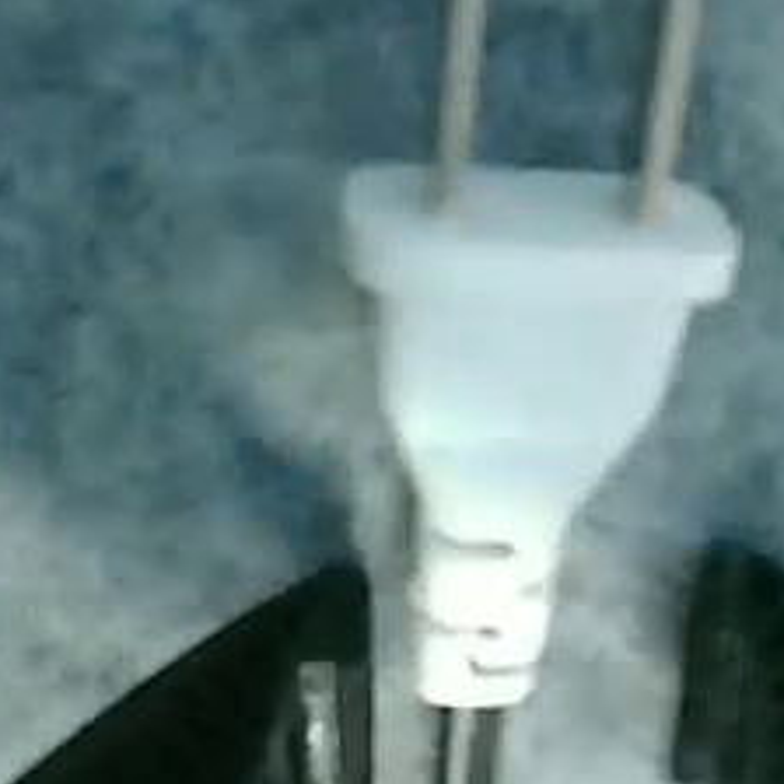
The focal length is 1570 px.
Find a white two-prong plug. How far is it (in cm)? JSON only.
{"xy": [540, 292], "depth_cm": 11.1}
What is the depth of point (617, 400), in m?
0.115
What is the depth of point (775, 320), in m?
0.119
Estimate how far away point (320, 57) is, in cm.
11.2
